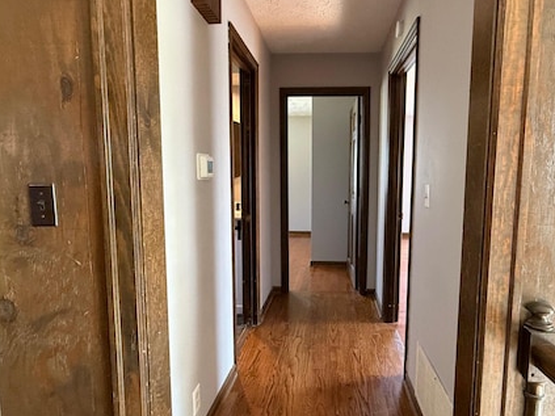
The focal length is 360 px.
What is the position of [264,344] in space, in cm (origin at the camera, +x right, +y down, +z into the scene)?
(-8, 102, 270)

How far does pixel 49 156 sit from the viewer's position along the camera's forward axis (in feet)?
3.09

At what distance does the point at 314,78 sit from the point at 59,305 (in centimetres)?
315

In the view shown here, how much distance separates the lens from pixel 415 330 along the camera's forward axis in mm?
1924

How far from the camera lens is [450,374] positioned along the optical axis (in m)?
1.31

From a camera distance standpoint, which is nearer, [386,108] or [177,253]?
[177,253]

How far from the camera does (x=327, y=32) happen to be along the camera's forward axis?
2965mm

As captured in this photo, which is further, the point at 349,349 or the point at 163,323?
the point at 349,349

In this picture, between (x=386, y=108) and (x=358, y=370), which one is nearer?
(x=358, y=370)

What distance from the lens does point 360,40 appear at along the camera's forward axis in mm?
3118

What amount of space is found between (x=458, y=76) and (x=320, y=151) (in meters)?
3.54

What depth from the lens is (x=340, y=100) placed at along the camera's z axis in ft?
15.5

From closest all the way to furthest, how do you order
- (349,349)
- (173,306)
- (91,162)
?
(91,162)
(173,306)
(349,349)

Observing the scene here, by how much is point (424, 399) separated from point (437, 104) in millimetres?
1395

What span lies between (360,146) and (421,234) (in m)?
2.03

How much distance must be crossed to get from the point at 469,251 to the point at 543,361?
289 millimetres

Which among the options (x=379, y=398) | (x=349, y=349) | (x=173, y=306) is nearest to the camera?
(x=173, y=306)

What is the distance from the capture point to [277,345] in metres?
2.68

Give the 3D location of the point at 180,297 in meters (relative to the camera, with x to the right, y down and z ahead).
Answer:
(-0.38, 0.36, 1.49)

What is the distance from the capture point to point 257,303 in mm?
3024

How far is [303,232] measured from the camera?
7595 millimetres

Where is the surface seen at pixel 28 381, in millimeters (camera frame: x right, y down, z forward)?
(-641, 452, 1013)

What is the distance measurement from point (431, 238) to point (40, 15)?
1.57 m
